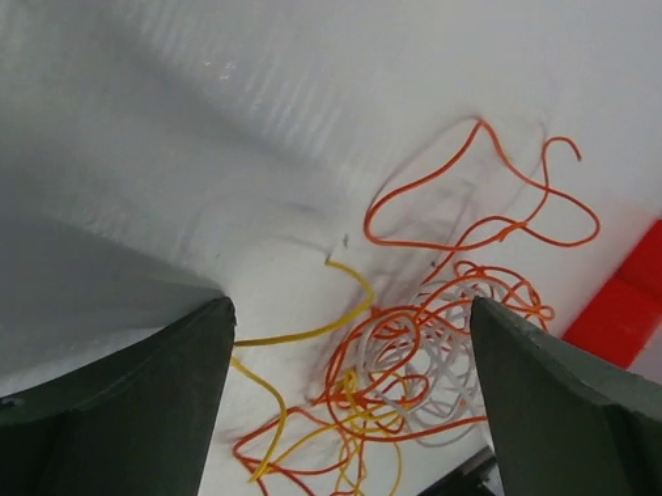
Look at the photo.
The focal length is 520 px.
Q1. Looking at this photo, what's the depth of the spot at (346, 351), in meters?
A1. 0.214 meters

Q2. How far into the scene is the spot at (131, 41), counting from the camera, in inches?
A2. 3.6 inches

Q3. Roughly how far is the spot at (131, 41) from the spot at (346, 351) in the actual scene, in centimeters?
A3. 15.2 centimeters

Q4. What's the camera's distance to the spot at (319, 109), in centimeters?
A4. 13.2 centimeters

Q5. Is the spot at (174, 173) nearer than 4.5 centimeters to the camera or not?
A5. No

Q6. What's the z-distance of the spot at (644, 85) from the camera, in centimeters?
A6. 31.2 centimeters

